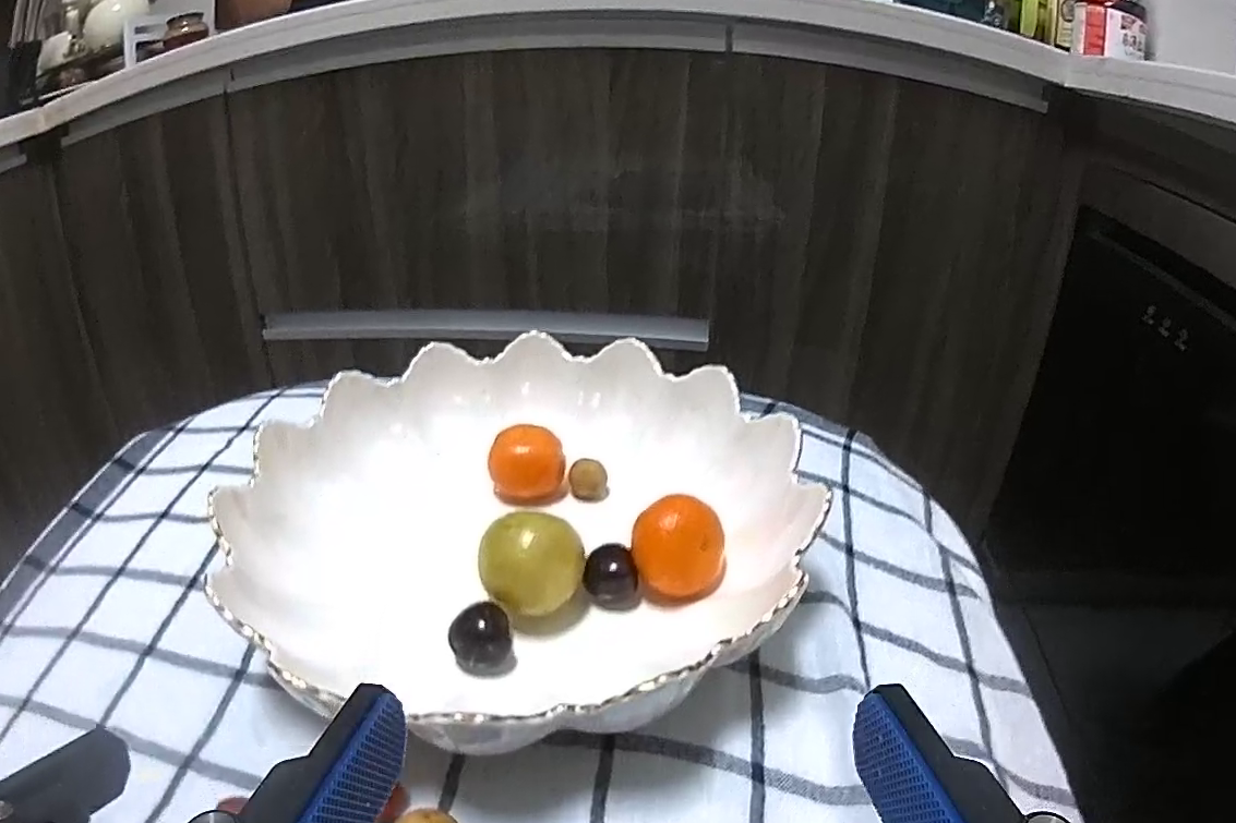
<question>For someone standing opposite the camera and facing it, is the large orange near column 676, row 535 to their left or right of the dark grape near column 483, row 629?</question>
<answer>left</answer>
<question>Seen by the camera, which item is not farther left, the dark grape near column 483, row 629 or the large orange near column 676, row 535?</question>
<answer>the large orange</answer>
